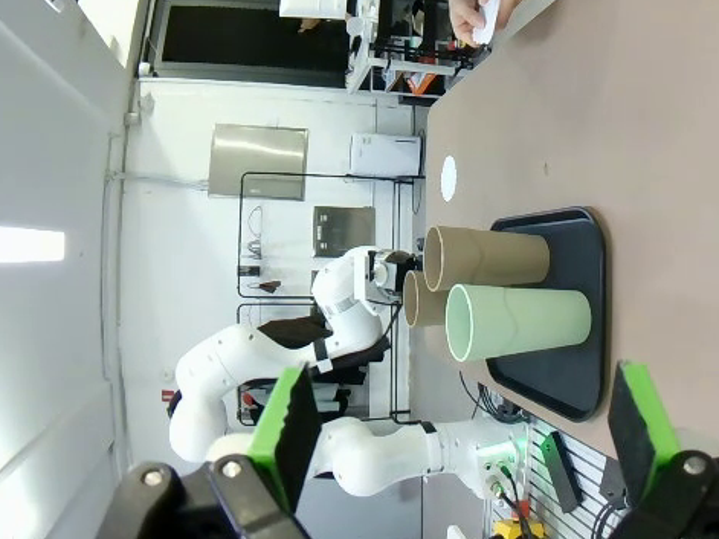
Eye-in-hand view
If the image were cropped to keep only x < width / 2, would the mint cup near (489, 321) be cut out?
Yes.
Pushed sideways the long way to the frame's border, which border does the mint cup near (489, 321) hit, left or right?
Left.
